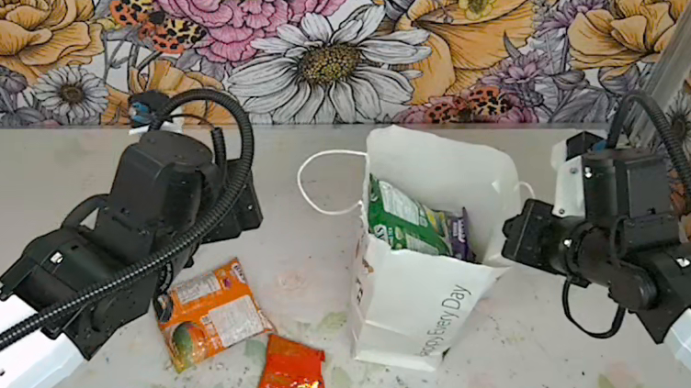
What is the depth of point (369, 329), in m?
0.88
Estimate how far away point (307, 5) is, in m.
1.08
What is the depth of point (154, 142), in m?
0.52
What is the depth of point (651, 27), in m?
1.12
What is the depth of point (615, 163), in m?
0.59
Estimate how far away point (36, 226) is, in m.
1.10
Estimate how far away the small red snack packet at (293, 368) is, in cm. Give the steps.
Edges: (259, 363), (327, 374)
Real size ≈ 9.2 cm
Size in the image = √((327 − 259)² + (374 − 363)²) = 69 px
Focal length ≈ 700 px
Depth = focal length × real size / size in the image = 700 × 9.2 / 69 = 93.3 cm
